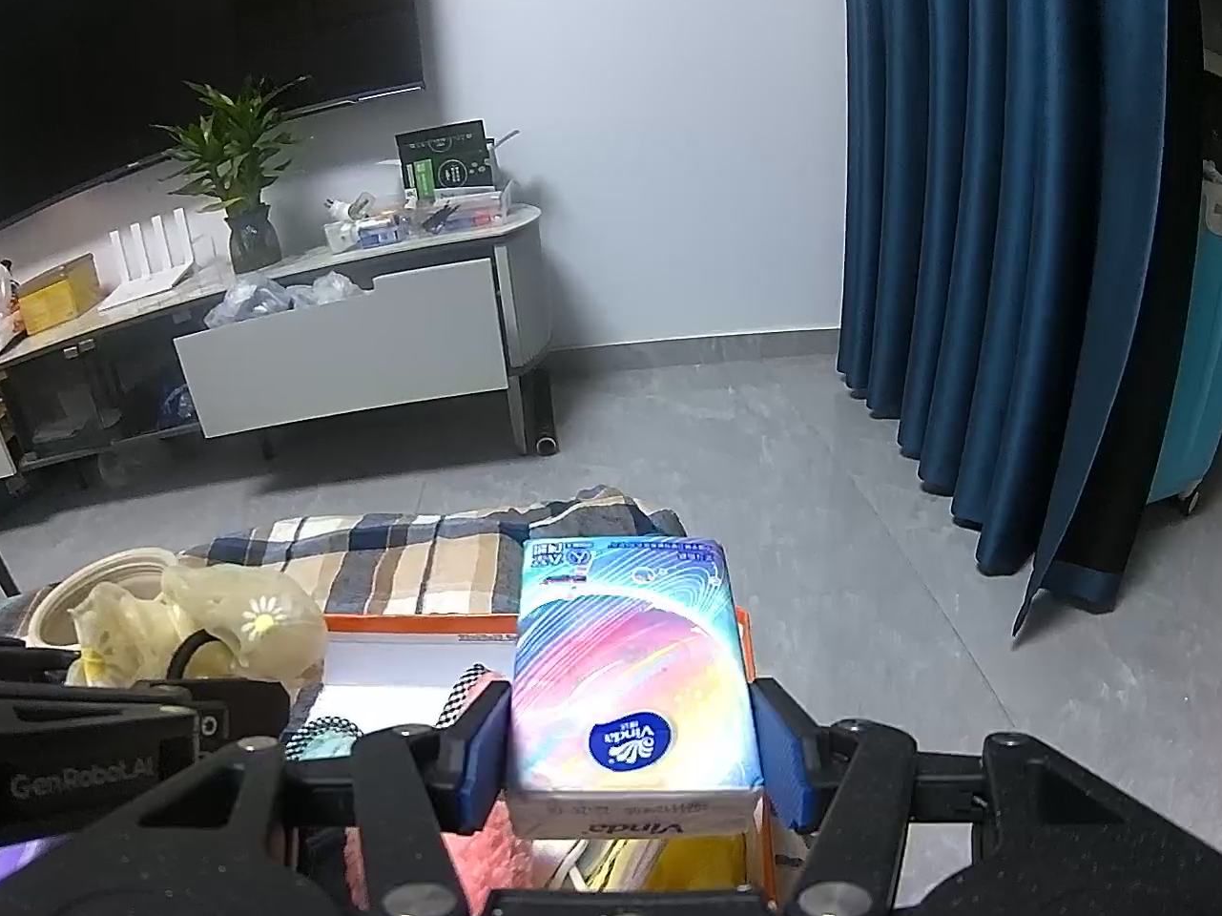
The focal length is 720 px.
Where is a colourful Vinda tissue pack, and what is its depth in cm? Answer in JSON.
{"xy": [631, 698], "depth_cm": 12.8}
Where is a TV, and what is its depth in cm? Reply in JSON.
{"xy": [280, 13], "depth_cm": 101.5}
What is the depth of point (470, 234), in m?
1.09
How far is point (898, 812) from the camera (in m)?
0.07
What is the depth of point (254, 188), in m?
1.08
